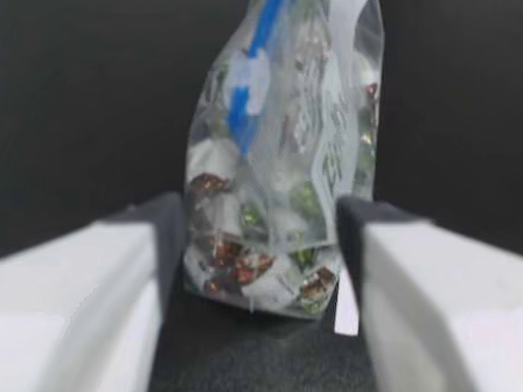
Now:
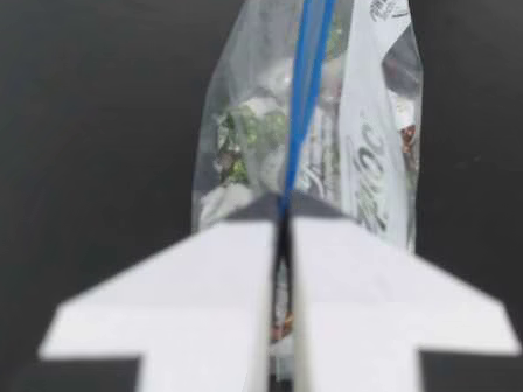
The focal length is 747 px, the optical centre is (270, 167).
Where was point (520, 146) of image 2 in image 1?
[478, 113]
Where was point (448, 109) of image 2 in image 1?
[414, 77]
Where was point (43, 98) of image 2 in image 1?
[35, 56]
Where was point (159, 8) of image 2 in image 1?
out of view
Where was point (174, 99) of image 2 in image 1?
[159, 61]
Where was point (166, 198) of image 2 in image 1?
[151, 152]
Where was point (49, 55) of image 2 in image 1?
[40, 16]
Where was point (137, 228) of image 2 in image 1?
[123, 178]
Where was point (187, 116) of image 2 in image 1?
[171, 76]
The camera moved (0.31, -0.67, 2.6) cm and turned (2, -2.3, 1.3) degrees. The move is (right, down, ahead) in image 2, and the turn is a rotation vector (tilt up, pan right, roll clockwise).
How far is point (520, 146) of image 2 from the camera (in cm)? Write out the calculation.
In image 1: (478, 113)
Lens distortion: small
Corrected for the turn = (478, 113) rotated by (-2, 2.3, -1.3) degrees = (509, 134)
Shift in y = 134 - 146 = -12 px
Pixels from centre = 134 - 167 = -33 px
Depth = (focal length * move down - pixels from centre * move ahead) / shift = (747 * (-0.67) - (-33) * 2.6) / (-12) = (-500.49 - (-85.8)) / (-12) = -414.69 / (-12) = 34.6 cm
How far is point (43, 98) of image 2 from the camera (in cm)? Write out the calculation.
In image 1: (35, 56)
Lens distortion: small
Corrected for the turn = (35, 56) rotated by (-2, 2.3, -1.3) degrees = (66, 89)
Shift in x = 66 - 43 = 23 px
Pixels from centre = 66 - 270 = -204 px
Depth = (focal length * move right - pixels from centre * move ahead) / shift = (747 * 0.31 - (-204) * 2.6) / 23 = (231.57 - (-530.4)) / 23 = 761.97 / 23 = 33.1 cm
